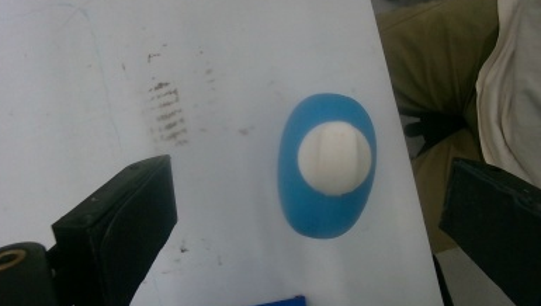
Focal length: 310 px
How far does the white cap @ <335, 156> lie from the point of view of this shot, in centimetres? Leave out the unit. 12.8
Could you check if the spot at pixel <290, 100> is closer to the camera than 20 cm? No
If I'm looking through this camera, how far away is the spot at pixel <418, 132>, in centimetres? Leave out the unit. 59.8
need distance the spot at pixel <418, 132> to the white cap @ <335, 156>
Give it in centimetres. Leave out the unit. 54.1
